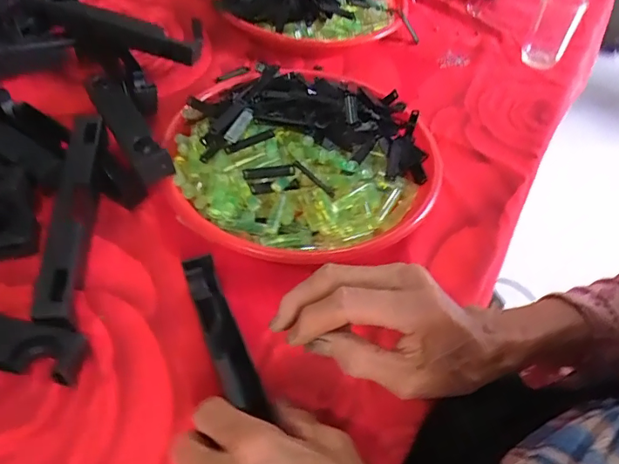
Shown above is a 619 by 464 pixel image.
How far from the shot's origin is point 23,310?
377 millimetres

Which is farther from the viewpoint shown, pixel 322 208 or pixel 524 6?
pixel 524 6

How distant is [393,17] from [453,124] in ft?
0.706

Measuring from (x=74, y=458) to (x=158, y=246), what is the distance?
0.535 ft

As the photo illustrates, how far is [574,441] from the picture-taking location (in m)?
0.324

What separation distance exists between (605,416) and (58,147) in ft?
1.574

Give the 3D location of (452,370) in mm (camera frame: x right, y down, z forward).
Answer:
(81, 78, 279)

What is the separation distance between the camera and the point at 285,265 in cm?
37.9

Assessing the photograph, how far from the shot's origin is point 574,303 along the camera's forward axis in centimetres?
36.5

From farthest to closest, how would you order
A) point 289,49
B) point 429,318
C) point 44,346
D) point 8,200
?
1. point 289,49
2. point 8,200
3. point 44,346
4. point 429,318

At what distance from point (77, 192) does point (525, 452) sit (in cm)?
39.4

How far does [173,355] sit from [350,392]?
127 mm

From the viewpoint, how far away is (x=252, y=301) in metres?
0.386

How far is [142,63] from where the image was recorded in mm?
584

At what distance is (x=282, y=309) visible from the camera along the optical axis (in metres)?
0.295

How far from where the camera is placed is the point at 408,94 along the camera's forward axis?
0.614 m

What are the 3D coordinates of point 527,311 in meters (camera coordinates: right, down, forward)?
(0.160, 0.059, 0.364)

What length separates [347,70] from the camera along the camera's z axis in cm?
64.0

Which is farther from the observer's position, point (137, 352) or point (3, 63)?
point (3, 63)

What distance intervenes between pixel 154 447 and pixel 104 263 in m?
0.154

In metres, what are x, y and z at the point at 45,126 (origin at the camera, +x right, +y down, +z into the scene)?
(-0.236, -0.095, 0.446)

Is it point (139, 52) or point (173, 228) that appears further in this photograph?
point (139, 52)

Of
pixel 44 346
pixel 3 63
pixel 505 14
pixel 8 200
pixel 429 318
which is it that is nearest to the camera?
pixel 429 318
